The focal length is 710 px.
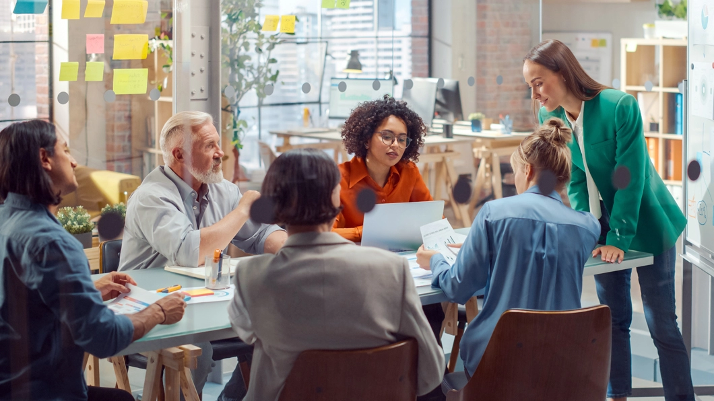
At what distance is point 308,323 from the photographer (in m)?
1.39

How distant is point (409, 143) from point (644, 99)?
1620mm

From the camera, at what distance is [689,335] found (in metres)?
2.73

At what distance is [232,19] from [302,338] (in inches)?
91.9

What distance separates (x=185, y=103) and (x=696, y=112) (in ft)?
6.65

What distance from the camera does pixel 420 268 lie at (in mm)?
2100

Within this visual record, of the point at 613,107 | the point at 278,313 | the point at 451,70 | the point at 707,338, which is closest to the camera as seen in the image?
the point at 278,313

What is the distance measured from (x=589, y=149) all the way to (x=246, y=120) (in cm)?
197

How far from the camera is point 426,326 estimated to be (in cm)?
149

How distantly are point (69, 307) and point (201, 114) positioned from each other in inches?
39.2

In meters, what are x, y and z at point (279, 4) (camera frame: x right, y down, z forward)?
(-0.41, -1.03, 3.72)

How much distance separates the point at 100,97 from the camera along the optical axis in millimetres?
3012

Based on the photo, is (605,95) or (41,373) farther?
(605,95)

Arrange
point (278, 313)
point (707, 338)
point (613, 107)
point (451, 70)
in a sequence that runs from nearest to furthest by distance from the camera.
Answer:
point (278, 313)
point (613, 107)
point (707, 338)
point (451, 70)

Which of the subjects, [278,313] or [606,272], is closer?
[278,313]

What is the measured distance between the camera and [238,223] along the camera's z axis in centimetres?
213

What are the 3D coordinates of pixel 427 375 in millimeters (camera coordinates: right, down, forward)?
(150, 374, 1513)

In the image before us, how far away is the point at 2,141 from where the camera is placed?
4.76 feet

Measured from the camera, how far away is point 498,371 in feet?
5.49

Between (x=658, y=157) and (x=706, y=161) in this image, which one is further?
(x=658, y=157)

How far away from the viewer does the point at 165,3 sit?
9.97ft

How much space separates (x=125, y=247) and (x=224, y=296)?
52 centimetres

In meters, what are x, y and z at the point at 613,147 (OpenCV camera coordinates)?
(0.83, -0.17, 2.29)
